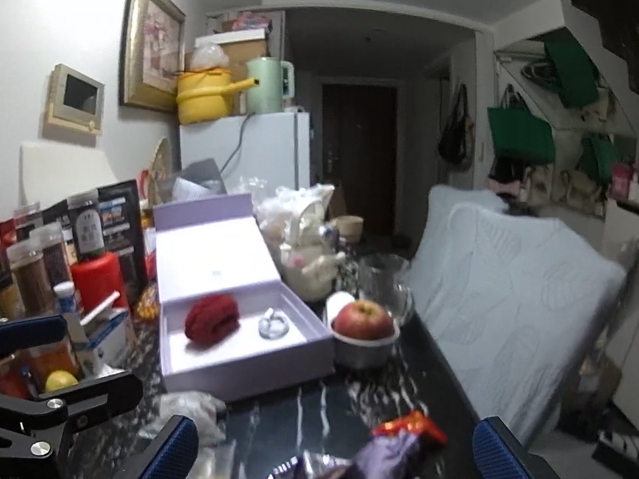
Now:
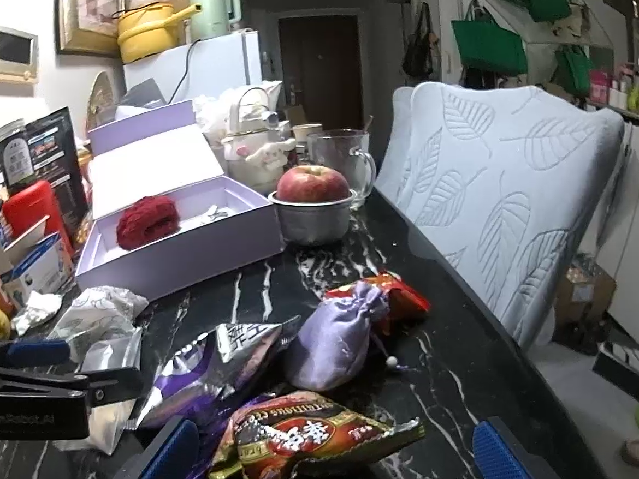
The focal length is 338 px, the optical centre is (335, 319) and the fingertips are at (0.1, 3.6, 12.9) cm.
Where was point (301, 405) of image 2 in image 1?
out of view
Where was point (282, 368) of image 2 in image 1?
out of view
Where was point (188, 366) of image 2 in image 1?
out of view
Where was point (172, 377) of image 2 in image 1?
out of view
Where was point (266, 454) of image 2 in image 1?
out of view
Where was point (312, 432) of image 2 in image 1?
out of view
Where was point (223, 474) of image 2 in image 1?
out of view
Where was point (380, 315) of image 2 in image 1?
[414, 453]
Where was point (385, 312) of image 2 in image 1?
[417, 451]
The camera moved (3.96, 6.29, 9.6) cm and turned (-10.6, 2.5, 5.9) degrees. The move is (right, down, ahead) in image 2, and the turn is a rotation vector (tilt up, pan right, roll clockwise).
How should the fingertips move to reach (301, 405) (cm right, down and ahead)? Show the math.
In image 1: out of view, so can't triangulate
Depth ≈ 14.4 cm
Right of the camera = (x − centre x) × depth ÷ focal length = (301 − 335) × 14.4 ÷ 338 = -1.4 cm
Down from the camera = (y − centre y) × depth ÷ focal length = (405 − 319) × 14.4 ÷ 338 = 3.7 cm
Offset = (right, down, depth) − fingertips = (-1.4, 3.7, 14.4) − (0.1, 3.6, 12.9) = (-1.5, 0.1, 1.5) cm
Between the fingers? maybe
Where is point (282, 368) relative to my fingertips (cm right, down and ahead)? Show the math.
In image 1: out of view, so can't triangulate
Depth ≈ 20.4 cm
Right of the camera = (x − centre x) × depth ÷ focal length = (282 − 335) × 20.4 ÷ 338 = -3.2 cm
Down from the camera = (y − centre y) × depth ÷ focal length = (368 − 319) × 20.4 ÷ 338 = 3.0 cm
Offset = (right, down, depth) − fingertips = (-3.2, 3.0, 20.4) − (0.1, 3.6, 12.9) = (-3.3, -0.6, 7.5) cm
Between the fingers? no
